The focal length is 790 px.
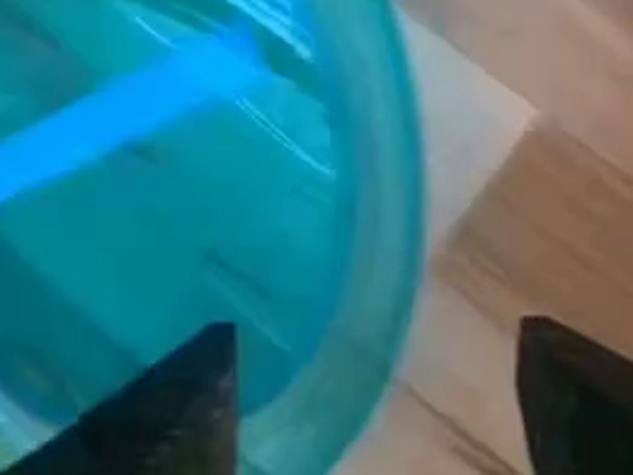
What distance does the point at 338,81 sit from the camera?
0.132 meters

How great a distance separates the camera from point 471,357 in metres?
0.132

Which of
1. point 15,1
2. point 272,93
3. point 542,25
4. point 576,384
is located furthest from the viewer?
point 15,1

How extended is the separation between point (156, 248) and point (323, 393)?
4.4 cm

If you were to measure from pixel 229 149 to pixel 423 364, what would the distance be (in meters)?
0.052

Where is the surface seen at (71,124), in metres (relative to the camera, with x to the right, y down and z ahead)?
(-0.050, -0.023, 0.160)

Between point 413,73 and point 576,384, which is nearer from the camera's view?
point 576,384

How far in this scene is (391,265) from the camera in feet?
0.443

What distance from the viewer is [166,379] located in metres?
0.085

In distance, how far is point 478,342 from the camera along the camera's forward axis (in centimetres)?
13.1

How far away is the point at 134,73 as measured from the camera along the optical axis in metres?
0.150

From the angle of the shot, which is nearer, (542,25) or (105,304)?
(542,25)

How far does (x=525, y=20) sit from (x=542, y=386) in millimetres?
55

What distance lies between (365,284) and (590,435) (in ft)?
0.197

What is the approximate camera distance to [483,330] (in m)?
0.130

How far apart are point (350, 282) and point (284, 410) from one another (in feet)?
0.100

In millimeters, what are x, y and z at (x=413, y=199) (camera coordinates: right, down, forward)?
(16, -6, 131)

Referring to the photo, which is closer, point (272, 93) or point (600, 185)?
point (600, 185)

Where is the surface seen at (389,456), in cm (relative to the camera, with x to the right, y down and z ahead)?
(1.3, 4.0, 14.3)

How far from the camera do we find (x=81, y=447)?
6.9 cm

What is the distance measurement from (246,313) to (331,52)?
52 millimetres

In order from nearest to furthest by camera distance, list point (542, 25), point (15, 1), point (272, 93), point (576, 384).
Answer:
point (576, 384) → point (542, 25) → point (272, 93) → point (15, 1)

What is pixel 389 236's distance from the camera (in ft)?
0.439
